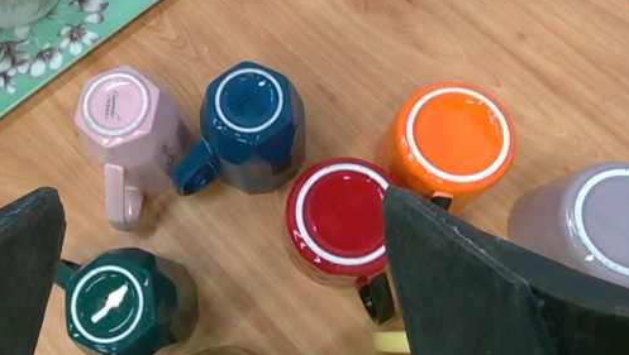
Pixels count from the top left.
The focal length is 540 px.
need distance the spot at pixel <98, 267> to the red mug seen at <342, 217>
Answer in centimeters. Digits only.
16.4

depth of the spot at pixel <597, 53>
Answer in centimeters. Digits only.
51.4

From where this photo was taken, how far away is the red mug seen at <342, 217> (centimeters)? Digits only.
37.9

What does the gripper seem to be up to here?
It seems to be reaching in to pick up or move one of the upside-down mugs on the table.

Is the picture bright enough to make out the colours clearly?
Yes, it's brightly lit

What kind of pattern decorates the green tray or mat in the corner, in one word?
Floral

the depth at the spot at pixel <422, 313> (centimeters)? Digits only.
12.1

